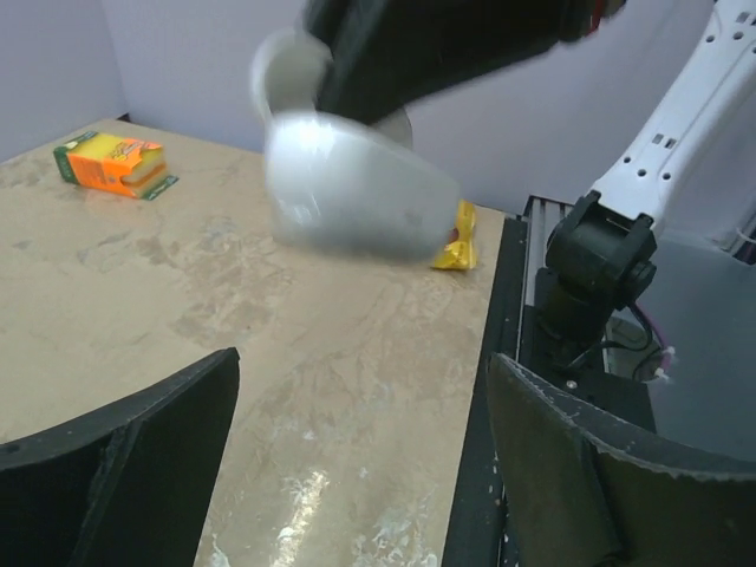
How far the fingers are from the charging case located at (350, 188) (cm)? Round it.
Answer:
7
